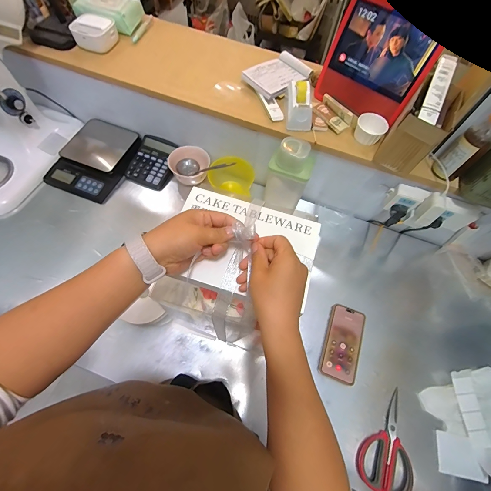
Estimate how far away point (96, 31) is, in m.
0.658
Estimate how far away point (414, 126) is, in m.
0.505
